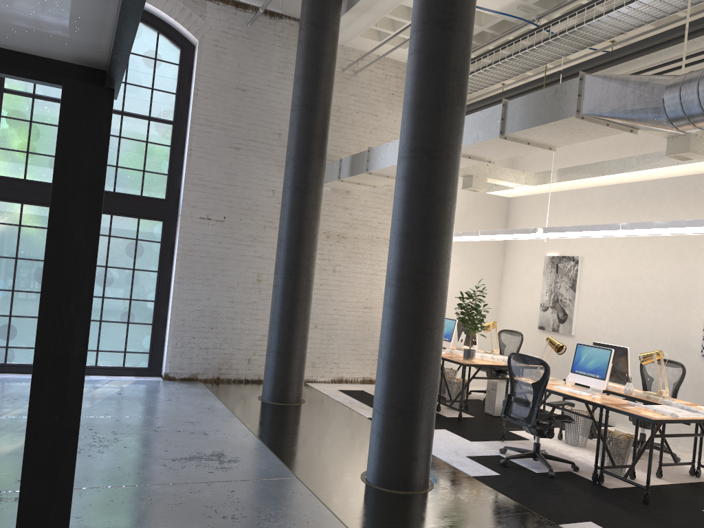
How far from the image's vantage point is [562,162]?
31.8 feet

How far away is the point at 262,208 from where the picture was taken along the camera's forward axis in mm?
8926

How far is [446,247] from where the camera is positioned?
16.2 feet

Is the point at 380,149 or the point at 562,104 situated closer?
the point at 562,104

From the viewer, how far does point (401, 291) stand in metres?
4.90

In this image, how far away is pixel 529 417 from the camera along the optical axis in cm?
579

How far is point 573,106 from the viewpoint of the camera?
4535mm

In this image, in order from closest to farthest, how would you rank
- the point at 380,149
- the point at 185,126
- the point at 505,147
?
1. the point at 505,147
2. the point at 380,149
3. the point at 185,126

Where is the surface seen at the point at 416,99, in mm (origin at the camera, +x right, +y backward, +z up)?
(521, -4944, 1412)

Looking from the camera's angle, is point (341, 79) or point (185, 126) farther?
point (341, 79)

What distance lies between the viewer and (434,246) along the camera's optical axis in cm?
488

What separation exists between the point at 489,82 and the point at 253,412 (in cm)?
554

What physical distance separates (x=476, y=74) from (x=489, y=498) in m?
5.73

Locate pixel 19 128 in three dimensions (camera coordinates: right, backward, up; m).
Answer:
(-4.29, -7.87, 1.87)

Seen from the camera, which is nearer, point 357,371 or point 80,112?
point 80,112

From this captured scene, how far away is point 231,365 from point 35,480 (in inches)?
271

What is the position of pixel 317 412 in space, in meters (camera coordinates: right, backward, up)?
(-0.41, -7.36, -1.68)

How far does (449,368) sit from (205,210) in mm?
4452

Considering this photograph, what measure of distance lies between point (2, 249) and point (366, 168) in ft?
15.7

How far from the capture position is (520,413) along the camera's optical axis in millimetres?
6094

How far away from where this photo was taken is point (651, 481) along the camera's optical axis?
5826 millimetres

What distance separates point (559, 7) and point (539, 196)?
3465 millimetres

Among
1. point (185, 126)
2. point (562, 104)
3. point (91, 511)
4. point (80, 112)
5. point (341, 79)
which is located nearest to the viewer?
point (80, 112)
